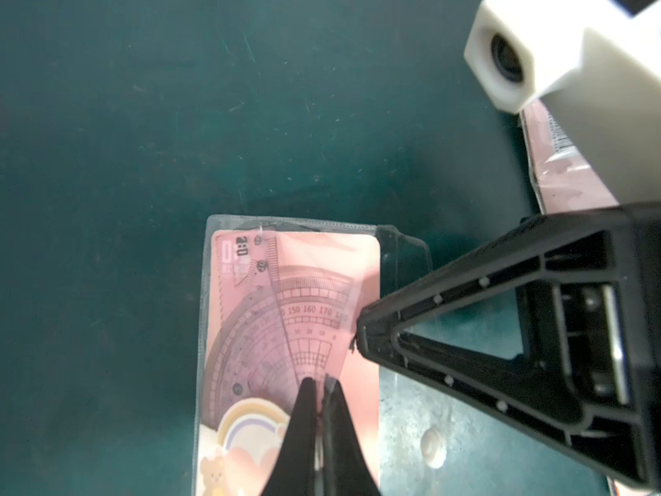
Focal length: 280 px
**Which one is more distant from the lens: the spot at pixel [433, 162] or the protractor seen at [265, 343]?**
It's the spot at pixel [433, 162].

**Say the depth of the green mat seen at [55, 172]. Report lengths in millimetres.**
It's about 119 mm away.

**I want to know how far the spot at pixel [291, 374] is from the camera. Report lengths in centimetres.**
Approximately 10.1 cm.

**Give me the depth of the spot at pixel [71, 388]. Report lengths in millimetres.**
About 113 mm.

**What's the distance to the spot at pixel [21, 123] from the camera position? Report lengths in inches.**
Approximately 4.6 in.

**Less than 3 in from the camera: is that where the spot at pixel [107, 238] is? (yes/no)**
no

